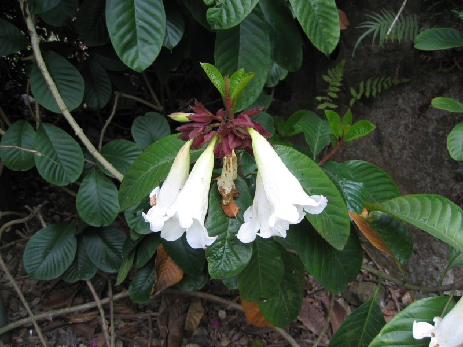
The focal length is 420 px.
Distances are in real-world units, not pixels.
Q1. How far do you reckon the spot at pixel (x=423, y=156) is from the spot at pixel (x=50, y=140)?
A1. about 668 millimeters

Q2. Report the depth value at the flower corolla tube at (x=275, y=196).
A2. about 404 millimeters

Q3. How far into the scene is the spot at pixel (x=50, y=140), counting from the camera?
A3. about 690 millimeters

